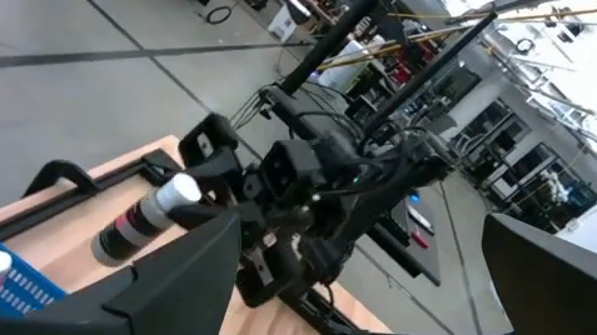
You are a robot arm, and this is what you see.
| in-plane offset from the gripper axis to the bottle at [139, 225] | Left: 0.157 m and down: 0.101 m. |
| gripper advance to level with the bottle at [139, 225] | 0.180 m. |
